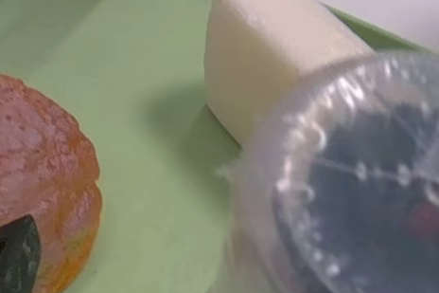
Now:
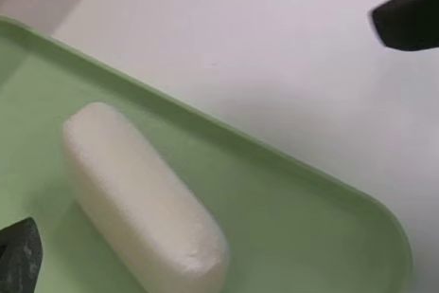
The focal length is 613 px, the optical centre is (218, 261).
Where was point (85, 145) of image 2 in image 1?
[252, 5]
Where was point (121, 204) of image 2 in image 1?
[305, 69]
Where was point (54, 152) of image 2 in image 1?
[174, 58]
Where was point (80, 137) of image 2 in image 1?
out of view
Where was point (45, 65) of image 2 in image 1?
out of view
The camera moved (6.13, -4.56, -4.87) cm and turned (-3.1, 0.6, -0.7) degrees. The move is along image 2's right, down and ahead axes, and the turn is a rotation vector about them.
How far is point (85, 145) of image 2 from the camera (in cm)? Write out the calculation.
Match in image 1: (252, 5)
Lens distortion: small
Corrected for the turn = (252, 5) rotated by (3.1, -0.6, 0.7) degrees = (250, -34)
Disparity in y = -34 - 145 = -179 px
Pixels from centre = -34 - 261 = -295 px
Depth = (focal length * move down - pixels from centre * move ahead) / disparity = (613 * (-4.56) - (-295) * (-4.87)) / (-179) = (-2795.28 - 1436.65) / (-179) = -4231.93 / (-179) = 23.6 cm
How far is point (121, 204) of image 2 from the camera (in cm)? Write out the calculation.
Match in image 1: (305, 69)
Lens distortion: small
Corrected for the turn = (305, 69) rotated by (3.1, -0.6, 0.7) degrees = (303, 33)
Disparity in x = 303 - 121 = 182 px
Pixels from centre = 303 - 218 = 85 px
Depth = (focal length * move right - pixels from centre * move ahead) / disparity = (613 * 6.13 - 85 * (-4.87)) / 182 = (3757.69 - (-413.95)) / 182 = 4171.64 / 182 = 22.9 cm
